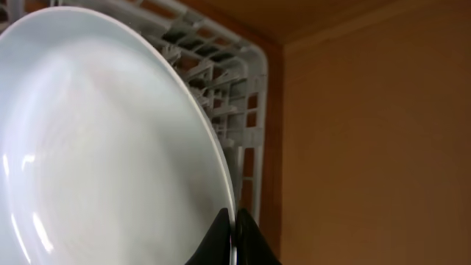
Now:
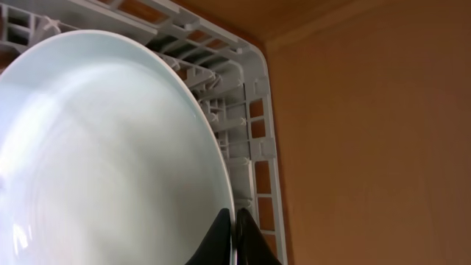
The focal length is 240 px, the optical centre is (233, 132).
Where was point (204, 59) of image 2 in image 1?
[212, 53]
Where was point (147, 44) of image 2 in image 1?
[163, 36]
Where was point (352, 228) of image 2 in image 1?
[334, 227]
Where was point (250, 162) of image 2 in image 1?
[241, 148]
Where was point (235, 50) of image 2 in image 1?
[239, 48]
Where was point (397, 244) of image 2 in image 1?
[371, 248]
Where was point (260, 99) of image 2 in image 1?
[256, 93]
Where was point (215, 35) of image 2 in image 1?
[217, 34]
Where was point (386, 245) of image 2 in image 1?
[362, 247]
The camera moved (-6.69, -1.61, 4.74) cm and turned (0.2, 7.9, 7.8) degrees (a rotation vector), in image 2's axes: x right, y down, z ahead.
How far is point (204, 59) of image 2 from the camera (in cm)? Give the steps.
In image 1: (212, 53)
Lens distortion: small
Corrected for the turn = (212, 53) rotated by (-0.2, -7.9, -7.8) degrees = (167, 58)
Disparity in x = 167 − 204 = -37 px
Pixels from centre = 167 − 233 = -66 px
Depth = (focal length × move right − pixels from centre × move ahead) / disparity = (240 × (-6.69) − (-66) × 4.74) / (-37) = (-1605.6 − (-312.84)) / (-37) = -1292.76 / (-37) = 34.9 cm
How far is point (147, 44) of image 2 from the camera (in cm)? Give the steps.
In image 1: (163, 36)
Lens distortion: small
Corrected for the turn = (163, 36) rotated by (-0.2, -7.9, -7.8) degrees = (112, 45)
Disparity in x = 112 − 147 = -35 px
Pixels from centre = 112 − 233 = -121 px
Depth = (focal length × move right − pixels from centre × move ahead) / disparity = (240 × (-6.69) − (-121) × 4.74) / (-35) = (-1605.6 − (-573.54)) / (-35) = -1032.06 / (-35) = 29.5 cm
